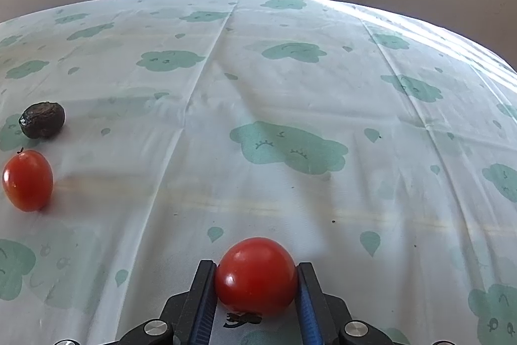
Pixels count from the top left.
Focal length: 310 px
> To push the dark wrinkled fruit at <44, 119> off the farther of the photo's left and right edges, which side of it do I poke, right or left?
Left.
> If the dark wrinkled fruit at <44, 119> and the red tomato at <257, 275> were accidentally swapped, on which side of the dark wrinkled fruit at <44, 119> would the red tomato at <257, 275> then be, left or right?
Left.
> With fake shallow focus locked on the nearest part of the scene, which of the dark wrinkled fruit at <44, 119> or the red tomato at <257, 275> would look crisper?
The red tomato.
